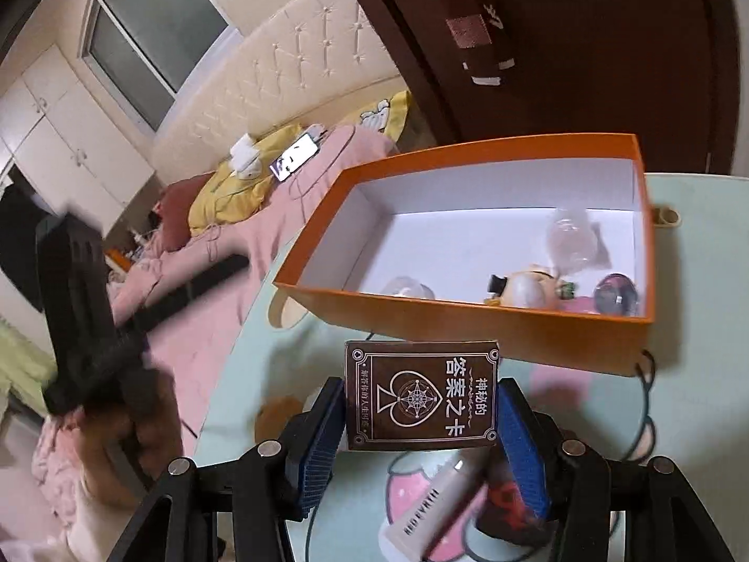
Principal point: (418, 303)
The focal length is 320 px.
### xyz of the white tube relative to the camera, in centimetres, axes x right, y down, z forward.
-0.1, 12.4, 14.2

